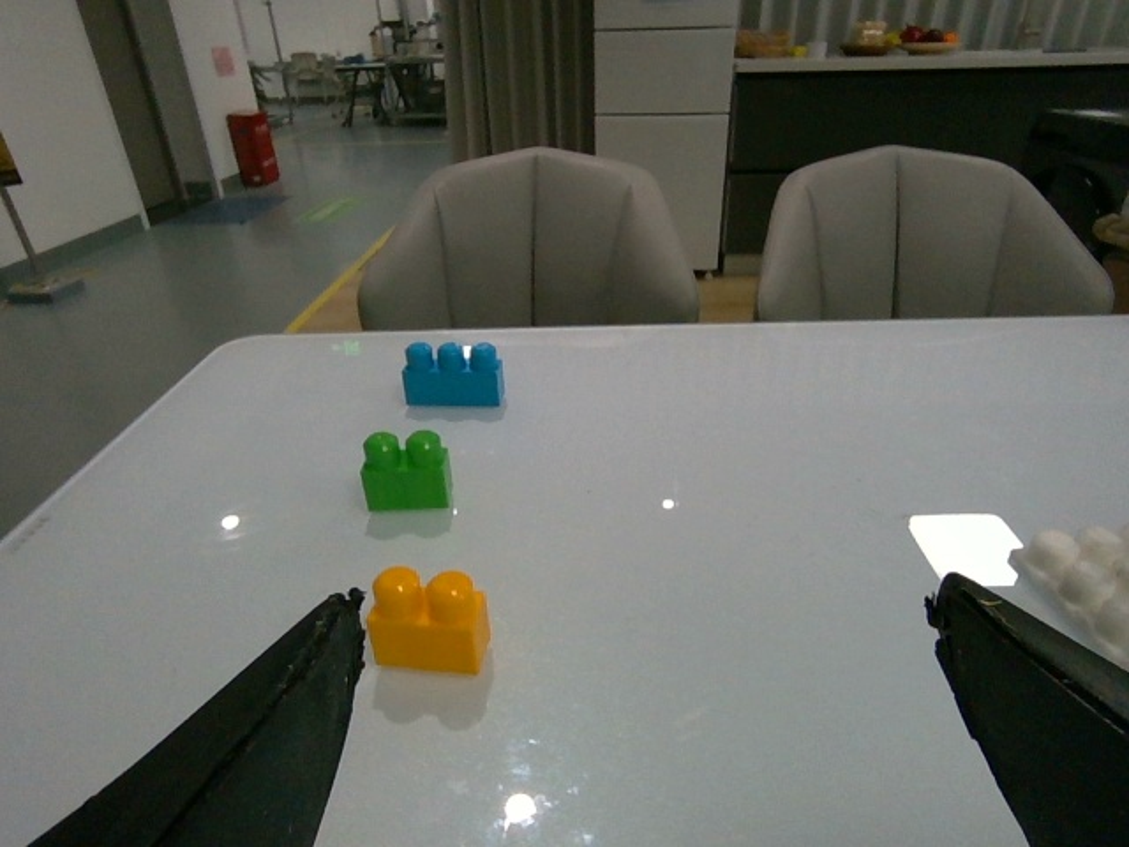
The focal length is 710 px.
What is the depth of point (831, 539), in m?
0.515
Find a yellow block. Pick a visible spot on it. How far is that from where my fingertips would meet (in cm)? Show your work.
Where the fingertips would meet: pixel (625, 582), depth: about 10.2 cm
Yellow block: pixel (429, 620), depth: about 39.4 cm
Ahead = object depth - fingertip depth = 39.4 - 10.2 = 29.2 cm
Right of the fingertips: about -8.4 cm
Down from the fingertips: about 8.3 cm
Total distance = sqrt(ahead^2 + right^2 + down^2) = sqrt(29.2^2 + (-8.4)^2 + 8.3^2) = 31.5 cm
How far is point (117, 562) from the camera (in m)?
0.525
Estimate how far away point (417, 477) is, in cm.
53.5
